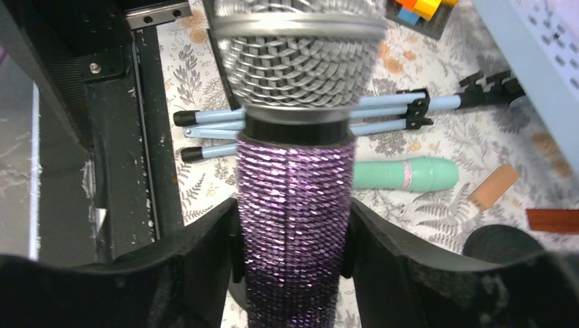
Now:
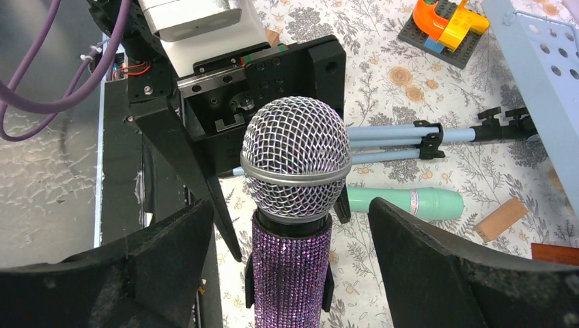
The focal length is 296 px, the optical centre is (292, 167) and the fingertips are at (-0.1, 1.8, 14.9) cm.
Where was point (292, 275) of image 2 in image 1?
[309, 208]
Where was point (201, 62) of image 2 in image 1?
out of view
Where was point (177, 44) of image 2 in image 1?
out of view
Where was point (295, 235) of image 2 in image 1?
[308, 142]
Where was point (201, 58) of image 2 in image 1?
out of view
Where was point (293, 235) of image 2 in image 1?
[305, 142]
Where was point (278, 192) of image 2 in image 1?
[285, 55]
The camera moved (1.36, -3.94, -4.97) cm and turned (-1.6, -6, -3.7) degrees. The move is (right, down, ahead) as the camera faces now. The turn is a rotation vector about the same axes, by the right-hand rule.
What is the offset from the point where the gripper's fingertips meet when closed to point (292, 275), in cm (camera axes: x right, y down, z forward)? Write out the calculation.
In image 1: (309, 208)
Lens distortion: small
Corrected for the turn = (309, 208) rotated by (1.6, 6, 3.7) degrees = (338, 202)
Shift in y = 202 - 275 = -73 px
Pixels from centre = 202 - 167 = 35 px
Depth = (focal length × move down - pixels from centre × move ahead) / shift = (296 × (-3.94) - 35 × (-4.97)) / (-73) = (-1166.24 - (-173.95)) / (-73) = -992.29 / (-73) = 13.6 cm
Right of the camera = (x - centre x) × depth / focal length = (292 - 292) × 13.6 / 296 = 0.0 cm
Down from the camera = (y - centre y) × depth / focal length = (275 - 167) × 13.6 / 296 = 5.0 cm
From the fingertips = (right, down, depth) - fingertips = (0.0, 5.0, 13.6) - (-0.1, 1.8, 14.9) = (0.1, 3.2, -1.3) cm
Between the fingers? maybe
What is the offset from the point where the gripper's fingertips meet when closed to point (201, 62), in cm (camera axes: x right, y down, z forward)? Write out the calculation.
In image 1: out of view, so can't triangulate
Depth ≈ 17.5 cm
Right of the camera = (x - centre x) × depth / focal length = (201 - 292) × 17.5 / 296 = -5.4 cm
Down from the camera = (y - centre y) × depth / focal length = (62 - 167) × 17.5 / 296 = -6.2 cm
From the fingertips = (right, down, depth) - fingertips = (-5.4, -6.2, 17.5) - (-0.1, 1.8, 14.9) = (-5.3, -8.0, 2.6) cm
Between the fingers? no
